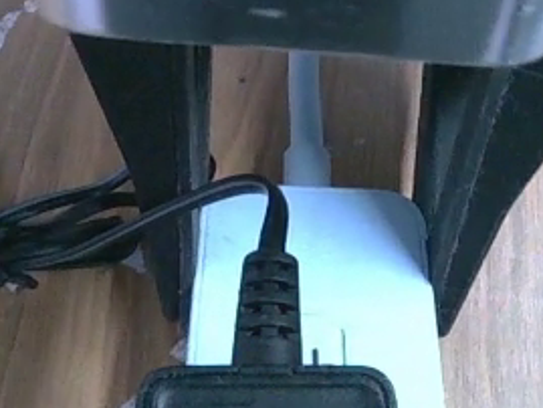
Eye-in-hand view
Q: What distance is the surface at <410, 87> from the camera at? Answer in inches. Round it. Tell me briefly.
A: The camera sees the surface at <410, 87> at a depth of 8 in.
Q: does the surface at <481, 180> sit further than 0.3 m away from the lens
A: no
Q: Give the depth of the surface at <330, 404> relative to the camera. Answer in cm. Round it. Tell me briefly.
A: From the lens, the surface at <330, 404> is about 8 cm away.
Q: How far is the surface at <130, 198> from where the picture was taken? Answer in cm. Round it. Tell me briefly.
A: Looking through the camera, the surface at <130, 198> is about 17 cm away.
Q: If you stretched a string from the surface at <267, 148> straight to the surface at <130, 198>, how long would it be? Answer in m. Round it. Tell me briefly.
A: The surface at <130, 198> lies at a distance from the surface at <267, 148> of about 0.04 m.
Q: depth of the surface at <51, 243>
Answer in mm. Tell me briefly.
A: The range from the camera to the surface at <51, 243> is 157 mm.
